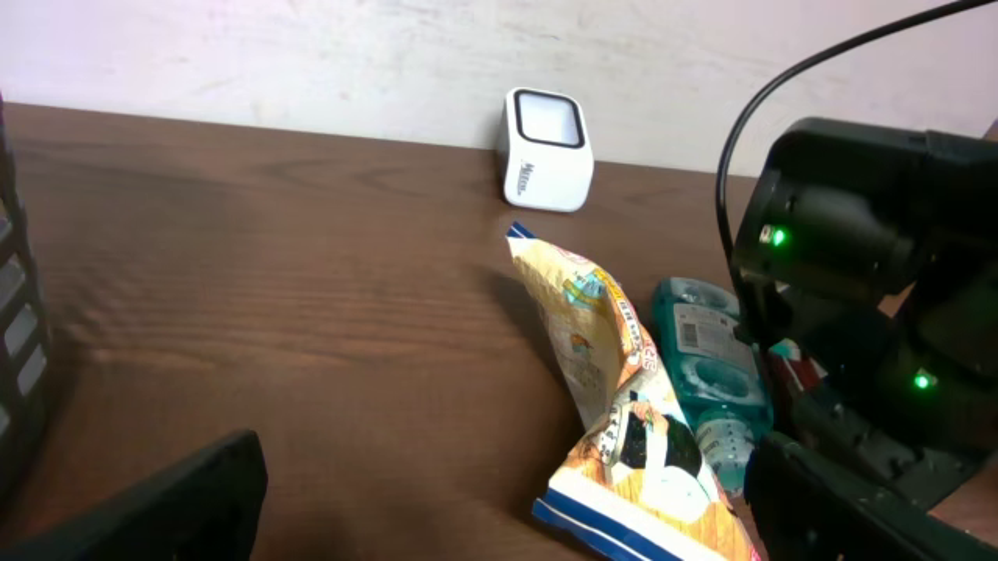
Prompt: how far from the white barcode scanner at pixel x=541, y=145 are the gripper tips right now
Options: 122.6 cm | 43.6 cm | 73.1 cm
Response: 43.6 cm

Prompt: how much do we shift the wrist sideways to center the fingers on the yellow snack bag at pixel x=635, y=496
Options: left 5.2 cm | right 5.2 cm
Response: right 5.2 cm

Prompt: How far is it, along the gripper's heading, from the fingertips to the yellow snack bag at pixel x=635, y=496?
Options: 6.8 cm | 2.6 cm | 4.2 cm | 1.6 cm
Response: 6.8 cm

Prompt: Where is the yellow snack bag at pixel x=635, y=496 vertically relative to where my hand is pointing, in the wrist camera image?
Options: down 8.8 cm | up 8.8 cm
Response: down 8.8 cm

